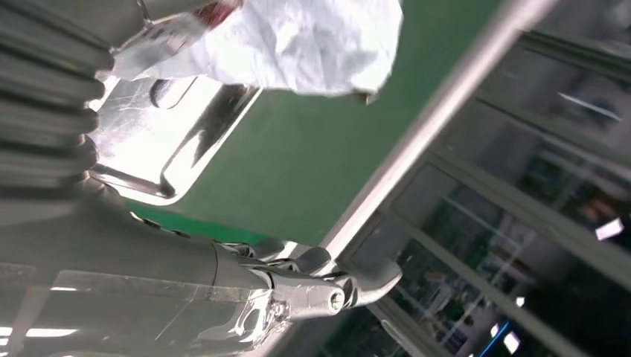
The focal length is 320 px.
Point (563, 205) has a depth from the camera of 2.43 metres.
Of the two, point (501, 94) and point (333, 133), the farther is point (501, 94).
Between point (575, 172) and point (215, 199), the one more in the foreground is point (215, 199).
